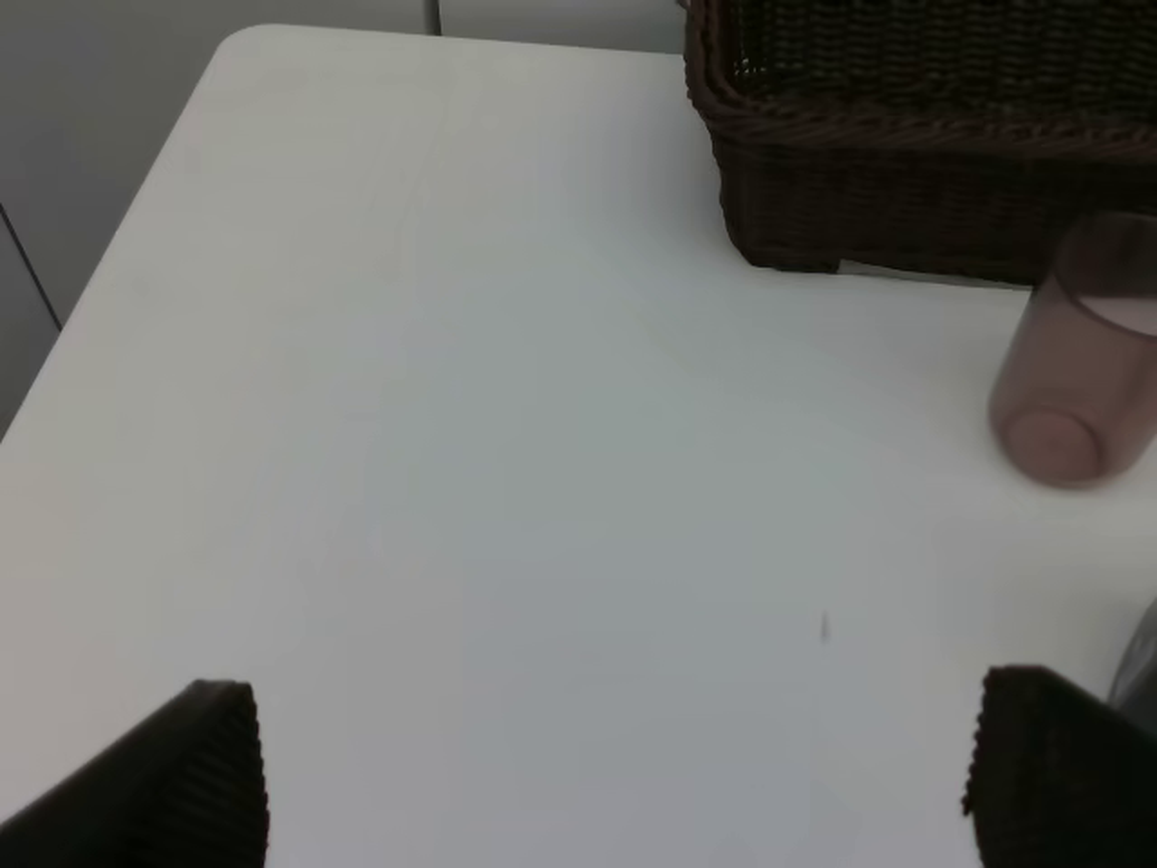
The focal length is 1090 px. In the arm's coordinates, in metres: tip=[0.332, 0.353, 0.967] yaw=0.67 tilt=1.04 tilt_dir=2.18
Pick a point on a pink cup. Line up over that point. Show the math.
Pink cup: at (1080, 362)
Spot straight below the gripper: below the picture
Error right in the picture: about 0.196 m
Error up in the picture: about 0.212 m
Picture right, in the arm's axes = (cos(yaw), sin(yaw)) = (cos(0.67), sin(0.67)) = (0.784, 0.621)
Picture up, in the arm's axes = (-sin(yaw), cos(yaw)) = (-0.621, 0.784)
Move = error right * picture right + error up * picture up = 0.196 * (0.784, 0.621) + 0.212 * (-0.621, 0.784) = (0.022, 0.288) m
New position = tip + move = (0.332, 0.353) + (0.022, 0.288) = (0.354, 0.641) m
Distance to move = sqrt(0.022^2 + 0.288^2) = 0.289 m
Lined up to begin with (within 0.02 m)? 0.289 >= 0.02, so no
